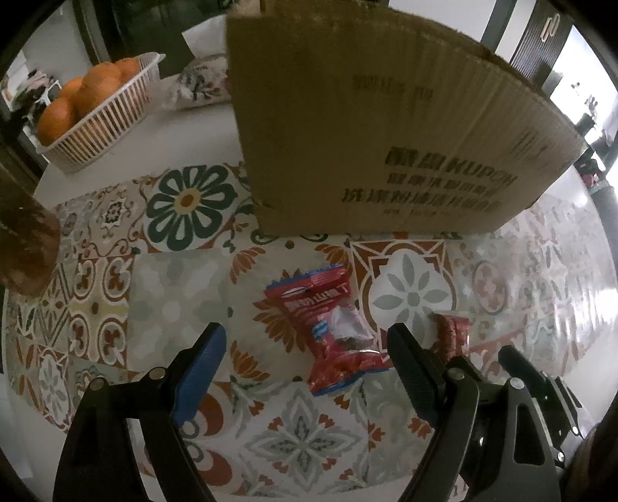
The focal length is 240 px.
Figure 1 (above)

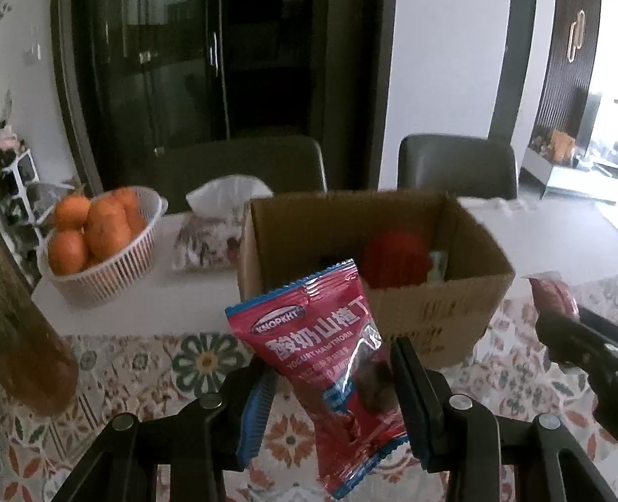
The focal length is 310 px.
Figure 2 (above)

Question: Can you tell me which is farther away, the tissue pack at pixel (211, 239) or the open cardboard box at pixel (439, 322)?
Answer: tissue pack

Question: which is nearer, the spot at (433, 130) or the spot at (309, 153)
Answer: spot at (309, 153)

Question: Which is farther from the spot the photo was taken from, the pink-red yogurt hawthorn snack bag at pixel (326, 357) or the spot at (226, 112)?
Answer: spot at (226, 112)

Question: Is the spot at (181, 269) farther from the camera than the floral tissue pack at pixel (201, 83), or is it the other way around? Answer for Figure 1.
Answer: floral tissue pack at pixel (201, 83)

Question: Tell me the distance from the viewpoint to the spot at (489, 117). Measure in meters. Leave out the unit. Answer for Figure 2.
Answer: 1.318

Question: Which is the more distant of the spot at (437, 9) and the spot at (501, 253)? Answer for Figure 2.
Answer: spot at (437, 9)

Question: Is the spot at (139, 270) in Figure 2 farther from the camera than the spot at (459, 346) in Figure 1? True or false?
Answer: True.

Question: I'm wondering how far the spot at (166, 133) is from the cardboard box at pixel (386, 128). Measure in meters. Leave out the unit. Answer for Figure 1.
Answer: 0.278

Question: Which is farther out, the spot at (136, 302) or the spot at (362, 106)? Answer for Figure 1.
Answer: spot at (136, 302)

